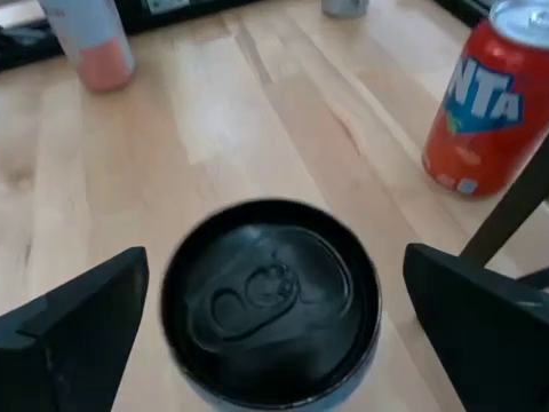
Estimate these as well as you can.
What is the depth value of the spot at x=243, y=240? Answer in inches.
4.1

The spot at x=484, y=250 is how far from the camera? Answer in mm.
160

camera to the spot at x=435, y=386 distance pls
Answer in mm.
219

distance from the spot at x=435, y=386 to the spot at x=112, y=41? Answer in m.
0.397

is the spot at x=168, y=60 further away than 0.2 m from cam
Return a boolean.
true

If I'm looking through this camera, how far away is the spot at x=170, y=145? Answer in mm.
343

